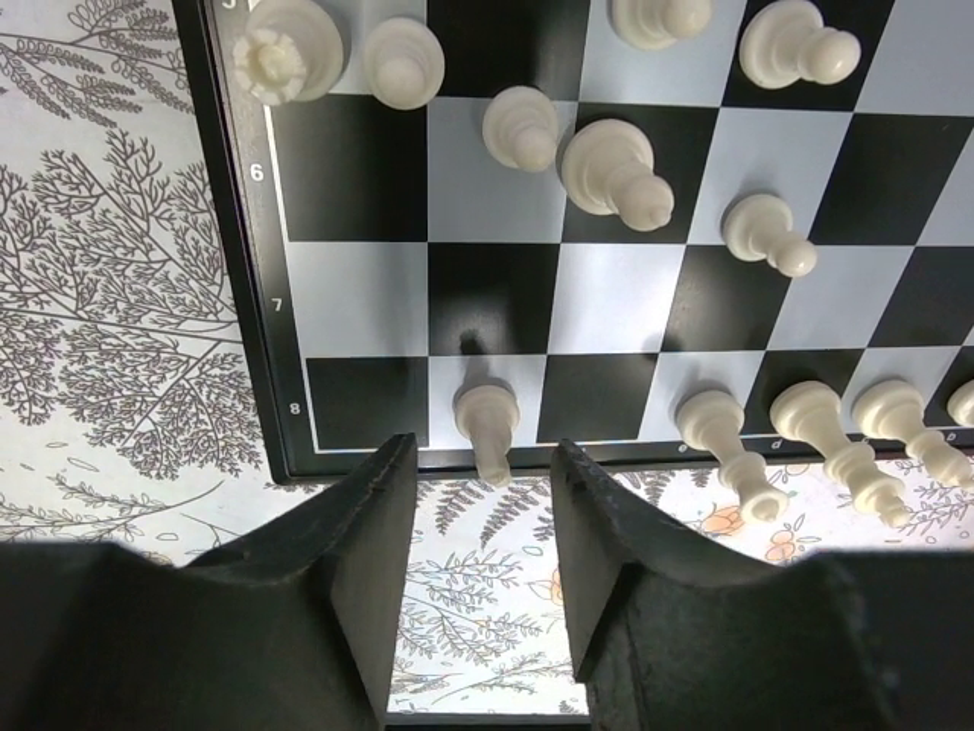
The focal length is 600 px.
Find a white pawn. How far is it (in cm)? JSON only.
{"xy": [789, 46], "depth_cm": 11.5}
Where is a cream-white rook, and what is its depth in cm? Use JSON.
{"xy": [711, 418], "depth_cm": 16.9}
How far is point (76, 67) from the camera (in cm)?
12.5
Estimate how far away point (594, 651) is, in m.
0.09
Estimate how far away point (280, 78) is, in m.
0.09
